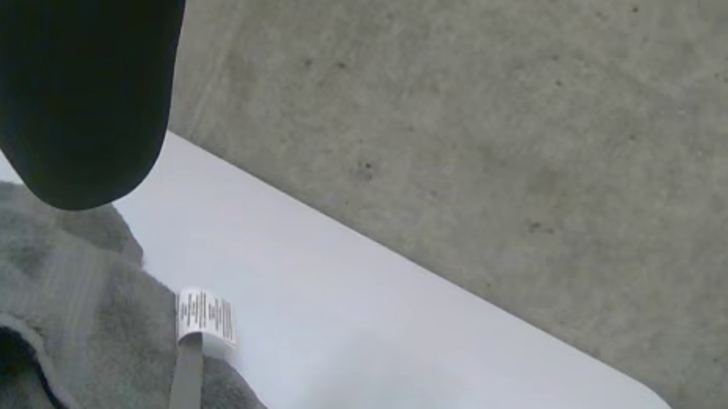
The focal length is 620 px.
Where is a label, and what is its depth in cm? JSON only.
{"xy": [206, 314], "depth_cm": 40.6}
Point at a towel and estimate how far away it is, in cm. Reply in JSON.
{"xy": [71, 298], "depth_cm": 37.8}
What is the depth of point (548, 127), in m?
0.68
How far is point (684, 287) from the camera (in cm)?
69.5
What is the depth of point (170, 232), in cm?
57.7
